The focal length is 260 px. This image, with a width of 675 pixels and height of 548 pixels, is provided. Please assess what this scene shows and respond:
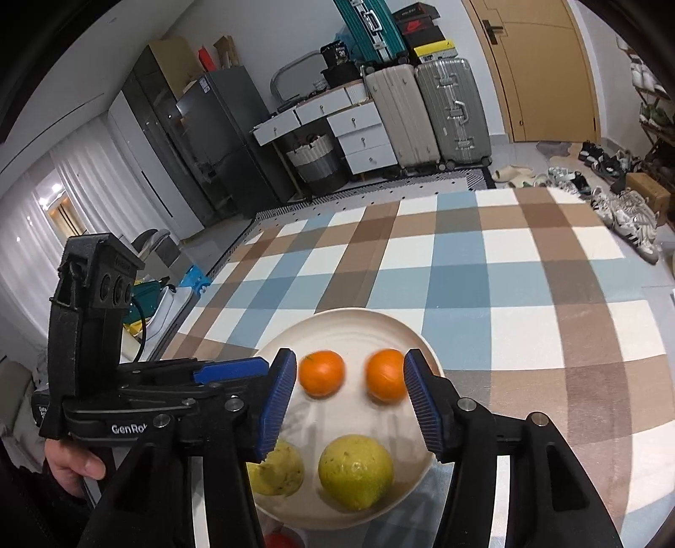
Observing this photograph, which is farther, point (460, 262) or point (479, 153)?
point (479, 153)

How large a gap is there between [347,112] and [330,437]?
5.793 ft

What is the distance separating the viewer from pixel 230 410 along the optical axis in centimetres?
7.1

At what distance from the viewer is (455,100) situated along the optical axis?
3.628 feet

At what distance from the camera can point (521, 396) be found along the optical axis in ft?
0.496

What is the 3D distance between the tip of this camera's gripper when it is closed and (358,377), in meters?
0.096

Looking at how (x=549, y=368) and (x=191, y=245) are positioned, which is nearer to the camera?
(x=549, y=368)

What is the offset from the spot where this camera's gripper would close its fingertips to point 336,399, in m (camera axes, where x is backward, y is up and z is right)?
(-0.080, -0.056, -0.012)

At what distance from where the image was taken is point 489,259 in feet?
0.851

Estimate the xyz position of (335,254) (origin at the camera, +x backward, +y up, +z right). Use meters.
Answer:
(-0.381, 0.056, -0.021)

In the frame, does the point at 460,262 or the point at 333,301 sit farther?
the point at 333,301

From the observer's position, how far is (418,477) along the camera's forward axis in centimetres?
12.2

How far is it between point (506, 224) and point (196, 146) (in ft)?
9.034

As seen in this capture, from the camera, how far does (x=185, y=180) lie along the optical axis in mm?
2293

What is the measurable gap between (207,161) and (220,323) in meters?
2.501

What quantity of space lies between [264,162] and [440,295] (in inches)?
83.65

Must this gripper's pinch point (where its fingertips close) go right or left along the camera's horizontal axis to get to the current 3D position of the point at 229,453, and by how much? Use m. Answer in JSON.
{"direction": "left", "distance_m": 0.033}

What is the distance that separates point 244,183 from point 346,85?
1.242 meters

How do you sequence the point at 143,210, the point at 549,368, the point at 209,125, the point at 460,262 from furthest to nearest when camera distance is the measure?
1. the point at 143,210
2. the point at 209,125
3. the point at 460,262
4. the point at 549,368

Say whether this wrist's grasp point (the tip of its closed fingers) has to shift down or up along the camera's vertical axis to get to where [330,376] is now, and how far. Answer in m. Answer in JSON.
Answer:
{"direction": "down", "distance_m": 0.031}

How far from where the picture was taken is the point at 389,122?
137.3 centimetres

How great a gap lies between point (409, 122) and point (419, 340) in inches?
63.23

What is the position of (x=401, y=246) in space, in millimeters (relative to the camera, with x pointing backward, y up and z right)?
(-336, 60, 68)

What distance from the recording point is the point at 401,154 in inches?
60.25

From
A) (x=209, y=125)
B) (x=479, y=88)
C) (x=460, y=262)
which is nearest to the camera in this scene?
(x=460, y=262)

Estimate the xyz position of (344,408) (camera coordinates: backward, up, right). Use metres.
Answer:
(-0.200, -0.096, -0.004)

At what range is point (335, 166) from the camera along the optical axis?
180.1 centimetres
